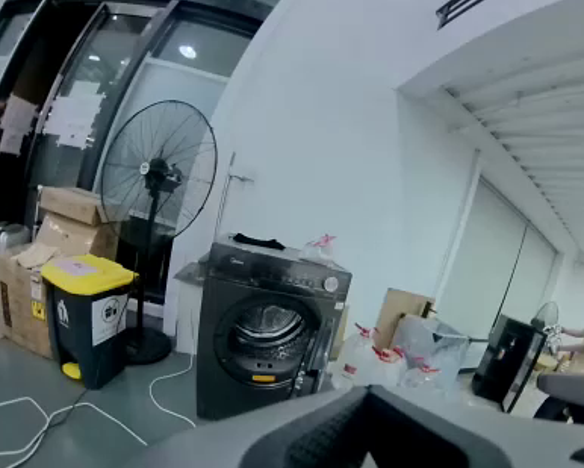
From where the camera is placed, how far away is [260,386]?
0.951 m

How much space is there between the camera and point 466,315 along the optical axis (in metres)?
2.195

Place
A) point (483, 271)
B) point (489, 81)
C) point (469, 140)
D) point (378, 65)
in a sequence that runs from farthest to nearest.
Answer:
point (483, 271)
point (469, 140)
point (378, 65)
point (489, 81)

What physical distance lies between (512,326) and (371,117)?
8.732 ft

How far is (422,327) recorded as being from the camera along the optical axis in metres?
1.519

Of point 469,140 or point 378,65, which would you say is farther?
point 469,140

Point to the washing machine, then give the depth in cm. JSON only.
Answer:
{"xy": [259, 332], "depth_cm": 138.8}

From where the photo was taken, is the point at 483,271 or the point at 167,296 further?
the point at 483,271

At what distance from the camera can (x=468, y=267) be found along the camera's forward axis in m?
2.150

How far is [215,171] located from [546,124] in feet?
8.826

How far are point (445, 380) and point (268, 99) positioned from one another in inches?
104.28

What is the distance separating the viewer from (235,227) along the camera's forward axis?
1.595m

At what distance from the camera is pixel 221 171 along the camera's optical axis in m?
1.557

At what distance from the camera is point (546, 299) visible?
8.576 feet

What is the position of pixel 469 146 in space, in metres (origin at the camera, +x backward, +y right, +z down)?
(-1.947, 1.805, -1.051)

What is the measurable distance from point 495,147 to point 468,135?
1.382ft

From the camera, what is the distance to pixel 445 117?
1835 millimetres

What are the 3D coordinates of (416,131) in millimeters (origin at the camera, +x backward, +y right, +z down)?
(-1806, 1045, -975)
